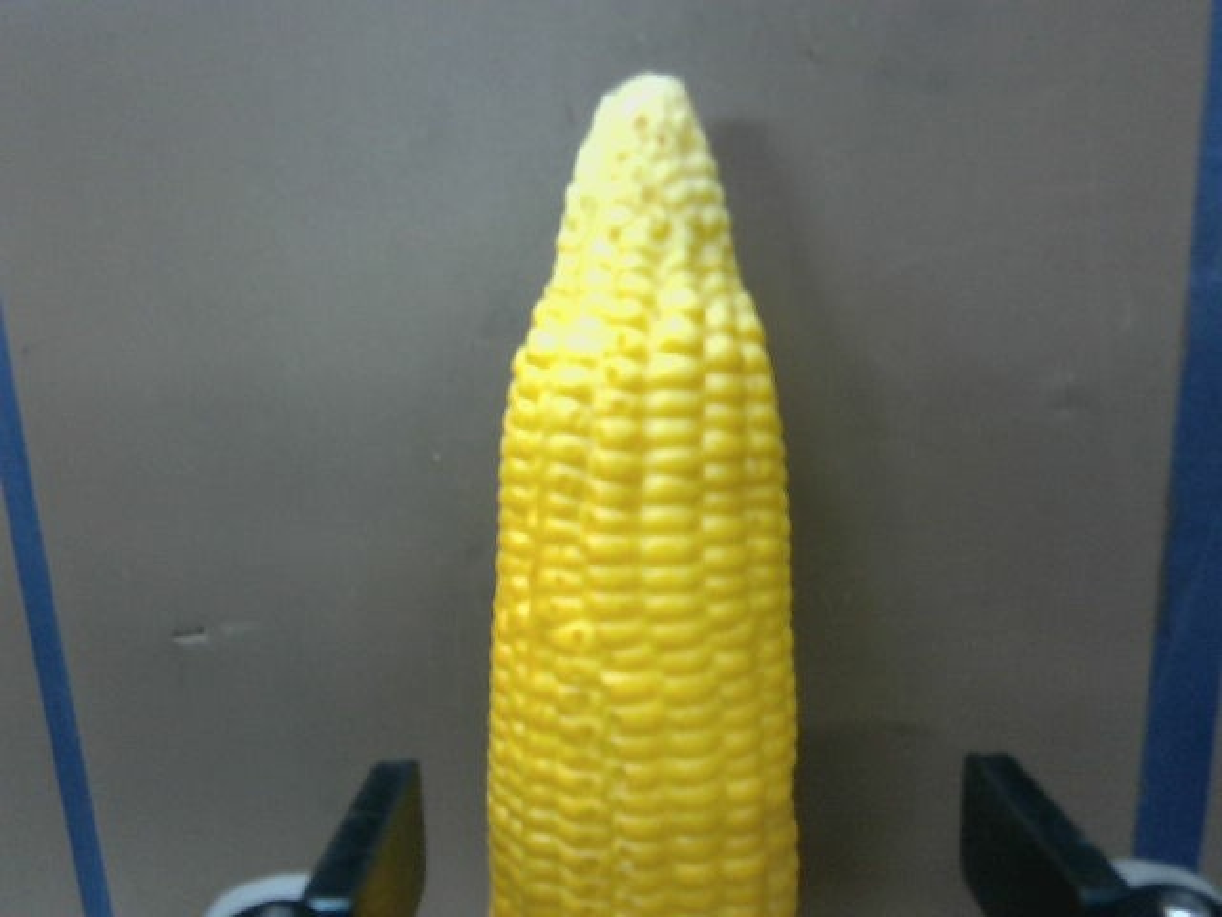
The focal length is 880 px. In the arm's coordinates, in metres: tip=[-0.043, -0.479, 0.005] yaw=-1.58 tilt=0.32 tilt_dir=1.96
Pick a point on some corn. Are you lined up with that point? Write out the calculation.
Corn: pixel (642, 734)
Where the gripper would land: (692, 757)
Gap right in the image ≈ 0.003 m
Gap up in the image ≈ 0.030 m
Image right, in the arm's axes = (cos(yaw), sin(yaw)) = (cos(-1.58), sin(-1.58)) = (-0.009, -1.000)
Image up, in the arm's axes = (-sin(yaw), cos(yaw)) = (1.000, -0.009)
Move = gap right × image right + gap up × image up = 0.003 × (-0.009, -1.000) + 0.030 × (1.000, -0.009) = (0.030, -0.003) m
Goal = tip + move = (-0.043, -0.479) + (0.030, -0.003) = (-0.013, -0.482) m
Distance to move = √(0.030² + (-0.003)²) = 0.030 m
Lined up (within 0.02 m)? 0.030 ≥ 0.02, so no
